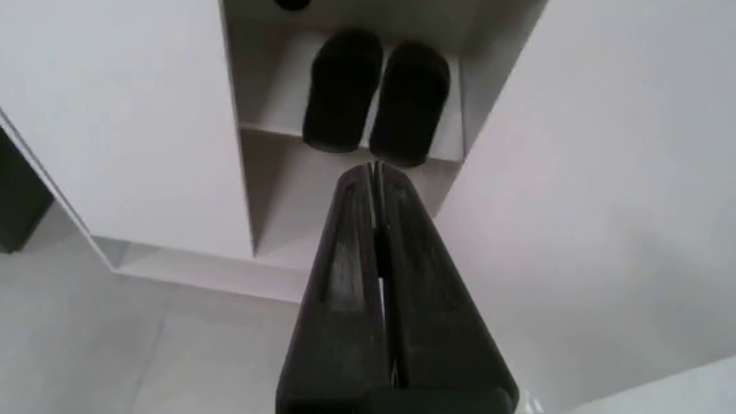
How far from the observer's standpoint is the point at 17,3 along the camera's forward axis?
1.229ft

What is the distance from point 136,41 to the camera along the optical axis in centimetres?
39.5

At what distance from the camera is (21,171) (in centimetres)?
75.6

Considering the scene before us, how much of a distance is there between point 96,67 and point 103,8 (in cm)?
7.5

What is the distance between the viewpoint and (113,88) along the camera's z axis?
0.445 m

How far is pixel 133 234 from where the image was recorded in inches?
27.25

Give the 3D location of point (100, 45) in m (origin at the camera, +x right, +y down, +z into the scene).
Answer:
(-0.257, -0.155, 0.402)

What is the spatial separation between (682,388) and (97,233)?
0.989 meters

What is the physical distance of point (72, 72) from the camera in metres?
0.434

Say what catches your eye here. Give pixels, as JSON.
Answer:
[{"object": "black slippers", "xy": [342, 89]}]

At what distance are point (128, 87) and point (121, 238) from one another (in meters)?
0.362

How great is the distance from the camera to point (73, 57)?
1.371ft

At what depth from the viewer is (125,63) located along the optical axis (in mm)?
417

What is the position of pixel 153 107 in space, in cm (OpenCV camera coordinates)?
(-23.4, -10.9, 46.1)
